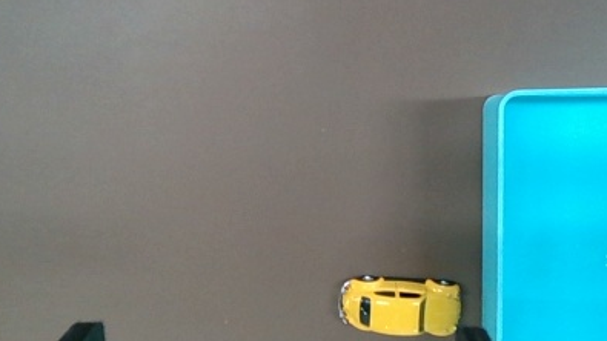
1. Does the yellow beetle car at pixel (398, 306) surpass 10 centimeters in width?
No
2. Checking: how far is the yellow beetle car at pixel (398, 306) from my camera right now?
0.513 meters, roughly.
